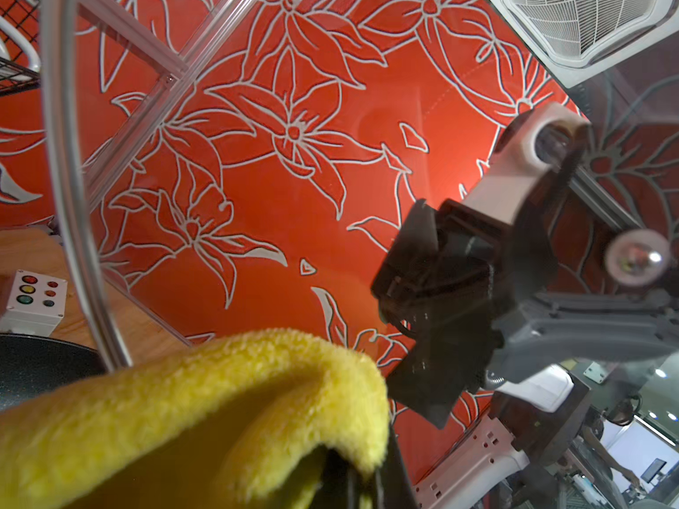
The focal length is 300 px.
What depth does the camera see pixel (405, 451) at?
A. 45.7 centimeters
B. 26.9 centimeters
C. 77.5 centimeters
C

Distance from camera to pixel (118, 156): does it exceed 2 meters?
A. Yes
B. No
B

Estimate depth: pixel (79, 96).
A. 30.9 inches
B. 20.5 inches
B

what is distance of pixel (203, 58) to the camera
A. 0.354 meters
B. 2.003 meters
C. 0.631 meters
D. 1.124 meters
C

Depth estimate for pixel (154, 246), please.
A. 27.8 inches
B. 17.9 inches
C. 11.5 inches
A

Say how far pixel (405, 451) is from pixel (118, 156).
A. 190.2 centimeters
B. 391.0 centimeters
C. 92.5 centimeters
C

